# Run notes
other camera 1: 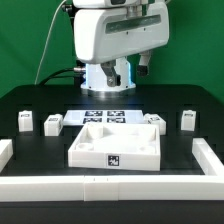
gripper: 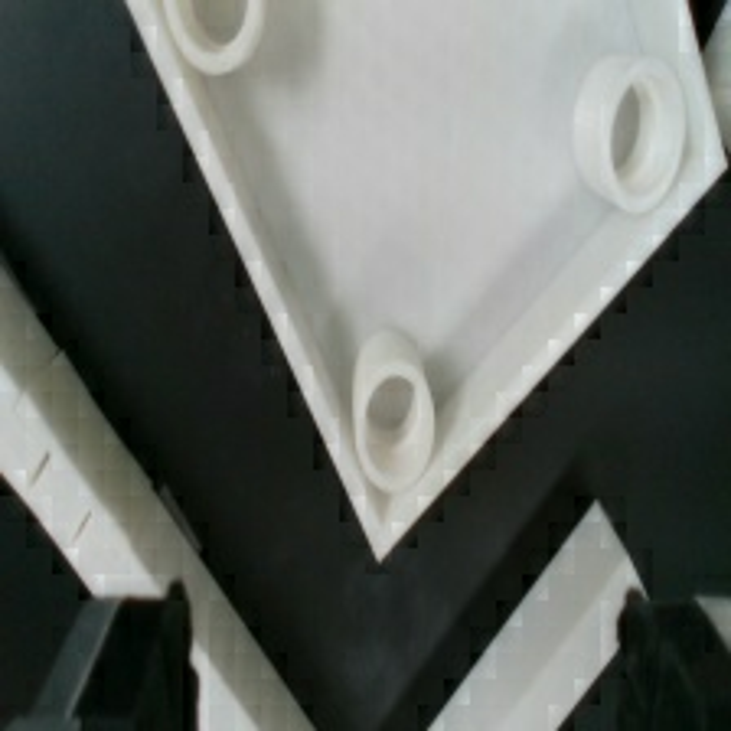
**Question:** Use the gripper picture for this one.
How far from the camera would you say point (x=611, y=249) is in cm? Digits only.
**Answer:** 21.1

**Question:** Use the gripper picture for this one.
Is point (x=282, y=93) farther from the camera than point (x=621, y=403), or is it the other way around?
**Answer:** point (x=621, y=403)

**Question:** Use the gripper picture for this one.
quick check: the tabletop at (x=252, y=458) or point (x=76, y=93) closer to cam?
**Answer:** point (x=76, y=93)

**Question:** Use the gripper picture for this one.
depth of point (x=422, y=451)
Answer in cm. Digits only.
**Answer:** 21.3

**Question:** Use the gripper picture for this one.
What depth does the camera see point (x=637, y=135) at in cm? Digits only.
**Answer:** 21.4

